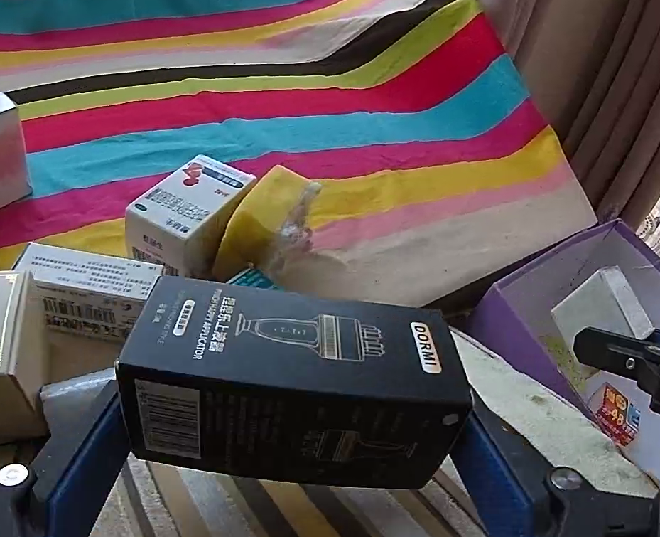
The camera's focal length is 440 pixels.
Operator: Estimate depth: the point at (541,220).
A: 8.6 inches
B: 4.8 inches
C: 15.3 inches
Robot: C
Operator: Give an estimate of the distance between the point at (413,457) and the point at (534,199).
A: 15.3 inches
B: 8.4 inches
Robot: A
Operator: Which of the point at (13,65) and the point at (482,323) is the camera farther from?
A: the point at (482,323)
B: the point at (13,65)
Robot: B
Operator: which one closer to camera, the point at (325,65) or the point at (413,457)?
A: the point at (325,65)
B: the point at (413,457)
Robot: B
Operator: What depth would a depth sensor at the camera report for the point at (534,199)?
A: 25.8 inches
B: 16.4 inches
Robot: B
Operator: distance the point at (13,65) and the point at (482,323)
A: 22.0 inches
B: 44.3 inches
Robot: A
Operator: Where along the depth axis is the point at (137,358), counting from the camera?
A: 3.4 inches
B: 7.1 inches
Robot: A
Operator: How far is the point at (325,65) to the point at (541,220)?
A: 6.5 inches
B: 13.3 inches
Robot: B
